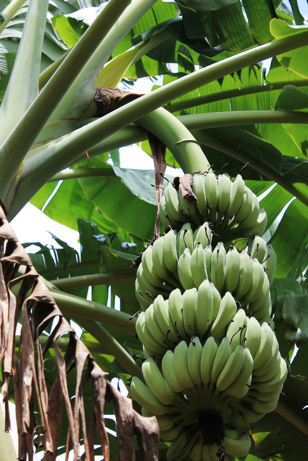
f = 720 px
Let me check the distance from the spot at pixel column 229, row 143 to the green banana at pixel column 204, row 308. I need it in m. Roughly is fine. Tell me briefly. Answer: Looks like 1.1 metres.
Distance, the spot at pixel column 146, row 318 to the bunch of green bananas at pixel column 210, row 266 in m? Roughly is fine. Tell me briefly. Answer: About 0.2 metres apart.
What's the z-distance of the spot at pixel column 64, row 76 from the camera in m? Roughly is fine. Tell me briefly. Answer: Depth: 1.8 metres.
What's the distance from my viewpoint to the green banana at pixel column 204, row 308 in m? Roughly is fine. Tell me briefly. Answer: I'd say 1.7 metres.
Quick one: depth of the bunch of green bananas at pixel column 210, row 266 in m? Roughly is fine. Tell me briefly. Answer: Estimated at 1.8 metres.
distance the spot at pixel column 64, row 76 and the spot at pixel column 217, row 279
I need it in m. Roughly is fine. Tell me briefly. Answer: It's about 0.7 metres.
What's the depth to the spot at pixel column 146, row 318 in m? Roughly is fine. Tell me briefly. Answer: Approximately 1.8 metres.
